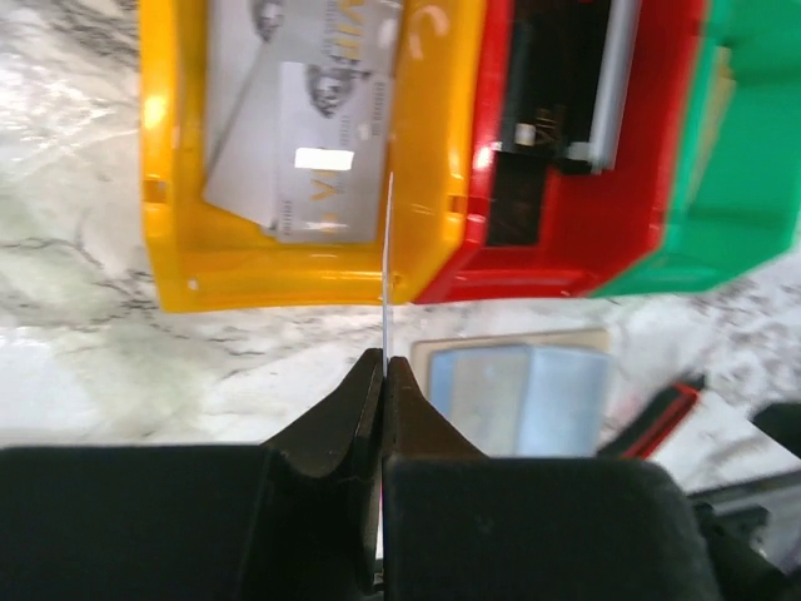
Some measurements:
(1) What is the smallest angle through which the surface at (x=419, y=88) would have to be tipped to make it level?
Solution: 89°.
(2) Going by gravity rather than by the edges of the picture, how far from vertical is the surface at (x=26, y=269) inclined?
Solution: 90°.
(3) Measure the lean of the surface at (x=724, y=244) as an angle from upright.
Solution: 4°.
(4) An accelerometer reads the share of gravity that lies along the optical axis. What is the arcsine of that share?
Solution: 63°.
